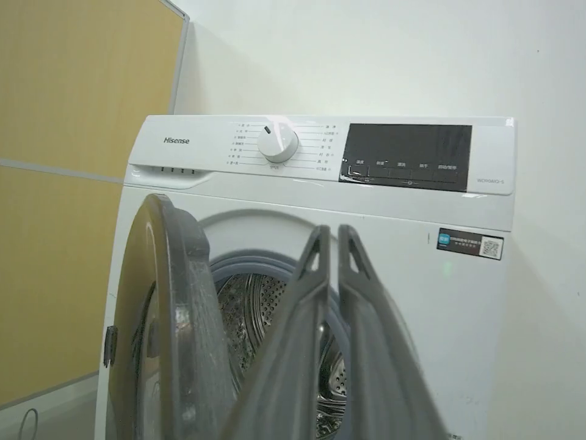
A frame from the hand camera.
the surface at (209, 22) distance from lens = 114 centimetres
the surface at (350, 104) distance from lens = 89 centimetres
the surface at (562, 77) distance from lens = 65 centimetres
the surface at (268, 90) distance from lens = 101 centimetres
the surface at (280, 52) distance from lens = 100 centimetres
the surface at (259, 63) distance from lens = 103 centimetres
